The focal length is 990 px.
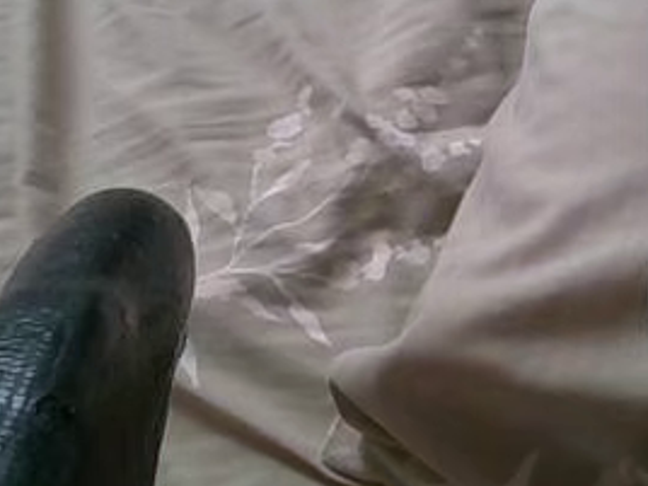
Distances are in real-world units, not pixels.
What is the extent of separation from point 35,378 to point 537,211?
263mm

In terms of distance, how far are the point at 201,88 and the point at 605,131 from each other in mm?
225

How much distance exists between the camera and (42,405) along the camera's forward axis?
0.212 ft

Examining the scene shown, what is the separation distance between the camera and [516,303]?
0.301 m

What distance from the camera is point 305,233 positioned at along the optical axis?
42.5cm

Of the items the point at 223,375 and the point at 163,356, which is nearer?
the point at 163,356

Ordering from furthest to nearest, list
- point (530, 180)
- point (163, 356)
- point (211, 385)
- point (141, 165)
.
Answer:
1. point (141, 165)
2. point (211, 385)
3. point (530, 180)
4. point (163, 356)

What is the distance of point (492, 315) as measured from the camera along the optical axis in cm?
30.4

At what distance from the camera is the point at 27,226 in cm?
46.1

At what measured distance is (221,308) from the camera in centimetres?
41.6

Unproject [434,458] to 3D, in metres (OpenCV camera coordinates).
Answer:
(0.038, 0.074, 0.337)

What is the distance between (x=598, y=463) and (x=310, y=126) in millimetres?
207

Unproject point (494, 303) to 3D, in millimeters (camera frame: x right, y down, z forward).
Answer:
(53, 19, 304)

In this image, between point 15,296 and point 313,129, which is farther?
point 313,129

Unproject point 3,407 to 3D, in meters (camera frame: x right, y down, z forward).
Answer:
(-0.021, 0.011, 0.064)

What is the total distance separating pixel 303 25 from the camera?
0.485 meters

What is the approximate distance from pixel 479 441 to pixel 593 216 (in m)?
0.086

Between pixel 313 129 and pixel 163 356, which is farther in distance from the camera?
pixel 313 129

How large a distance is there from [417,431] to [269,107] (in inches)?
7.55

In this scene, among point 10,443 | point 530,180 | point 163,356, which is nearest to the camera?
point 10,443

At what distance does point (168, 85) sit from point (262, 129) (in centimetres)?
6.0

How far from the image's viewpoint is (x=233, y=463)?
1.279ft

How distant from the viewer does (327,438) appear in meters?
0.386
